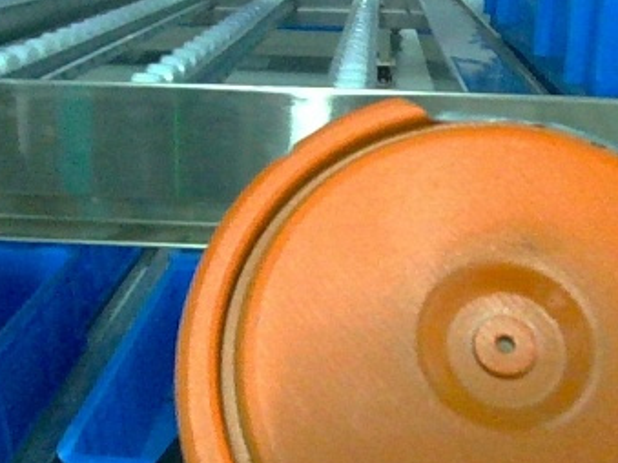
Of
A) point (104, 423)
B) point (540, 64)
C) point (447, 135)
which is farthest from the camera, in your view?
point (104, 423)

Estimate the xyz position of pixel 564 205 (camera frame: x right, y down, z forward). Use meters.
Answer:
(0.024, -0.002, 0.068)

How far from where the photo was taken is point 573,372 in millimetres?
68

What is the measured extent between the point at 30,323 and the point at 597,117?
776mm

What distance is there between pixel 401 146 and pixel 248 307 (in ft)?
0.067

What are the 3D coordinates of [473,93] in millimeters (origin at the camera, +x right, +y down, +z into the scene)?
(86, -72, 378)

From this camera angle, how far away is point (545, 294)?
6.8 centimetres

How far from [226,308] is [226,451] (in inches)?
0.50

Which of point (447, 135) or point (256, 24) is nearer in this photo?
point (447, 135)

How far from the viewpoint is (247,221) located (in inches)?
2.68

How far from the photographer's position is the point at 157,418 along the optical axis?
96.6cm

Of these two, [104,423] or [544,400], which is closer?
[544,400]

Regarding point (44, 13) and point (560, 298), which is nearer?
point (560, 298)

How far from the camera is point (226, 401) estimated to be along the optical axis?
67 mm

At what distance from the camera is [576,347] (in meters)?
0.068

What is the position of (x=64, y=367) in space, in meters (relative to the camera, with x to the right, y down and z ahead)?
(-0.347, 0.194, 1.063)

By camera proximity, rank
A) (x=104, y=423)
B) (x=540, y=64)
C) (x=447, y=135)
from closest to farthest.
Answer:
(x=447, y=135)
(x=540, y=64)
(x=104, y=423)

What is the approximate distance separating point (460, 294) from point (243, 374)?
21 millimetres

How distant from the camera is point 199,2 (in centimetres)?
113.8

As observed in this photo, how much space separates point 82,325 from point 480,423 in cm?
112.1

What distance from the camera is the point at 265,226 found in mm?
68

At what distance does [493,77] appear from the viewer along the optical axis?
17.75 inches

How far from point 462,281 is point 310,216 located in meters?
0.015
